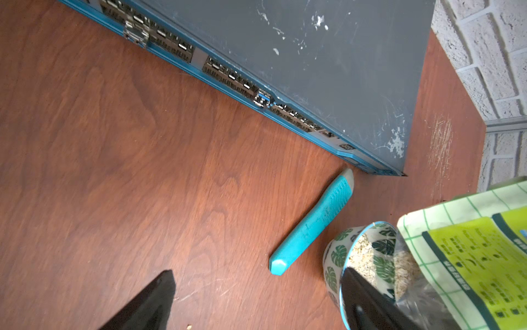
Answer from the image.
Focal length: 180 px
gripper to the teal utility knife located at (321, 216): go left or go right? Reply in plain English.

Horizontally, the teal utility knife located at (321, 216) is offset from the gripper to the right.

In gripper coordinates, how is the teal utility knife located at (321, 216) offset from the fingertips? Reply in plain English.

The hand-frame displacement from the fingertips to the teal utility knife located at (321, 216) is 7.4 cm right, 5.8 cm down and 11.2 cm forward.

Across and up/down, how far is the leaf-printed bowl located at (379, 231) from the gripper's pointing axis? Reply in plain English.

To center the leaf-printed bowl located at (379, 231) on the tool axis, the gripper moves 15.1 cm right and 8.1 cm down.

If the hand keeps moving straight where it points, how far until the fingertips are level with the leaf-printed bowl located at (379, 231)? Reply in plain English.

Depth-wise, along the approach, the leaf-printed bowl located at (379, 231) lies in front of the fingers by 11.2 cm.

